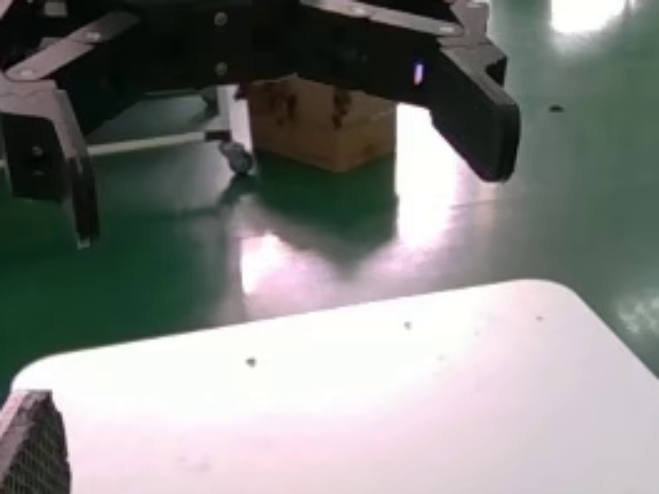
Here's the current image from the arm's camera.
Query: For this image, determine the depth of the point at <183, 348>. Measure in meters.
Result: 1.065 meters.
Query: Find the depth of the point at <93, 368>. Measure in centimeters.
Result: 103.2 centimeters.
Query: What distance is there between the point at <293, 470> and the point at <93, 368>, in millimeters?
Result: I'd say 250 millimeters.
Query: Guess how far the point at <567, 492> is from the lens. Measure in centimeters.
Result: The depth is 85.0 centimeters.
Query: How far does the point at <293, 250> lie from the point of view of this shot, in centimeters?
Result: That's 265.2 centimeters.
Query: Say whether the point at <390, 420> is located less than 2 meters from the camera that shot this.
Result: yes
